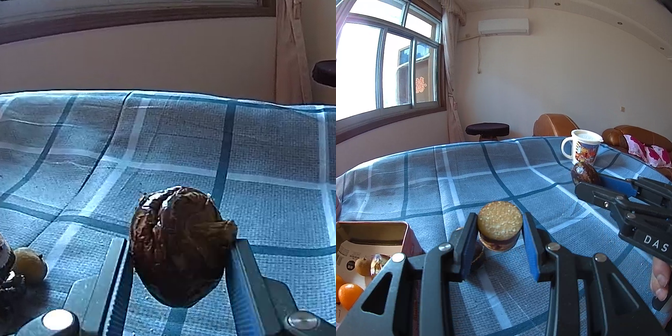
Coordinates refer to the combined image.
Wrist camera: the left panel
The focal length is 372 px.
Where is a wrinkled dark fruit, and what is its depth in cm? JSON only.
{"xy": [179, 243], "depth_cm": 10.7}
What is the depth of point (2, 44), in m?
1.138
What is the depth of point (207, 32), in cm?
184.5
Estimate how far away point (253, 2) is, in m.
2.124
